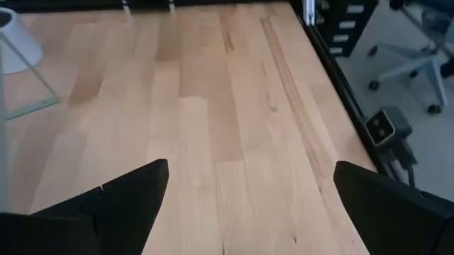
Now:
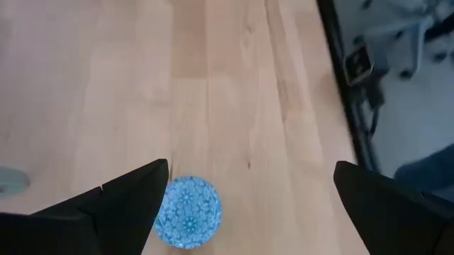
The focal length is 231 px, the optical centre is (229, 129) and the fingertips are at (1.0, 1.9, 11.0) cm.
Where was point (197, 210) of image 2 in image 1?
out of view
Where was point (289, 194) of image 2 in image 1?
out of view
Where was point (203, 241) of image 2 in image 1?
out of view
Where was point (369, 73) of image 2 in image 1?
[393, 134]
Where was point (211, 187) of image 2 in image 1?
out of view
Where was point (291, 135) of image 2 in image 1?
[331, 204]
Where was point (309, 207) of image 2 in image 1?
out of view
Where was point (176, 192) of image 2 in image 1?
out of view
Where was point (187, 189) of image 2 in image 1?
out of view
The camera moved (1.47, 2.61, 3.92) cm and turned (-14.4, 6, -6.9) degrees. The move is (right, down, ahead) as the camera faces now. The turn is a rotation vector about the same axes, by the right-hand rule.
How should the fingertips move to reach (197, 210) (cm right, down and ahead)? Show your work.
In image 1: out of view, so can't triangulate
Estimated depth ≈ 21.0 cm
Right of the camera = (x - centre x) · depth / focal length = (197 - 229) · 21.0 / 231 = -2.9 cm
Down from the camera = (y - centre y) · depth / focal length = (210 - 129) · 21.0 / 231 = 7.4 cm
From the fingertips = (right, down, depth) - fingertips = (-2.9, 7.4, 21.0) - (1.0, 1.9, 11.0) = (-3.9, 5.5, 10.0) cm
Between the fingers? no
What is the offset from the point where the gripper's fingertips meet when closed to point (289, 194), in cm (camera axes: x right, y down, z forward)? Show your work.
In image 1: out of view, so can't triangulate
Estimated depth ≈ 27.4 cm
Right of the camera ≈ 7.3 cm
Down from the camera ≈ 7.7 cm
From the fingertips = (right, down, depth) - fingertips = (7.3, 7.7, 27.4) - (1.0, 1.9, 11.0) = (6.3, 5.8, 16.4) cm
Between the fingers? no
